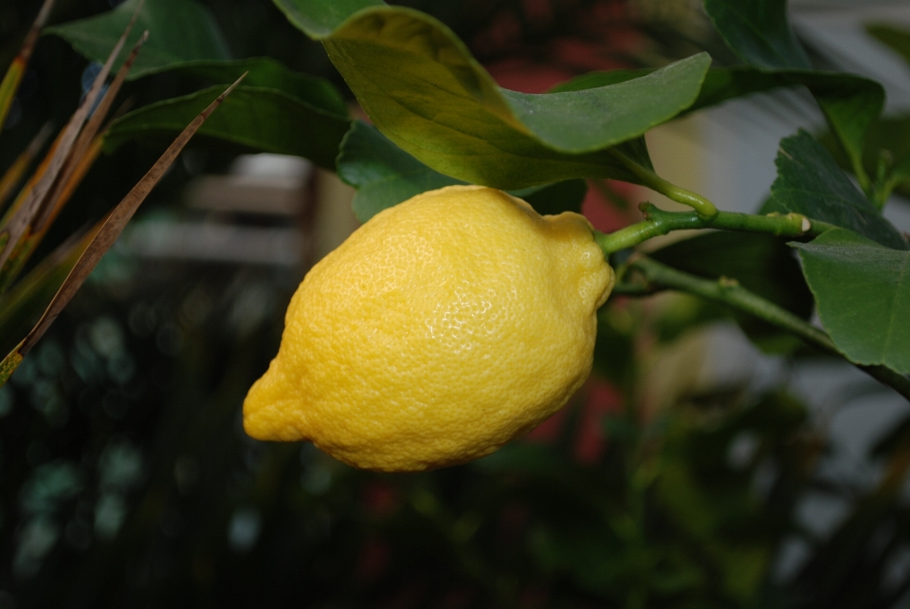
Estimate the camera's range to point (427, 376). Answer in cm. Just the number.
21.6
So which is further, the lemon at (434, 334) or point (172, 28)?
point (172, 28)
Tell me how far into the scene the green stem at (695, 220) sits, measured from the camera. Answer in cm. Just the number.
22.6
Compute the depth of point (468, 247) in camera coordinates. Answer in cm. Just the number.
21.9
Given 19 cm, is point (278, 425) nearer the camera than that? (Y/N)
N
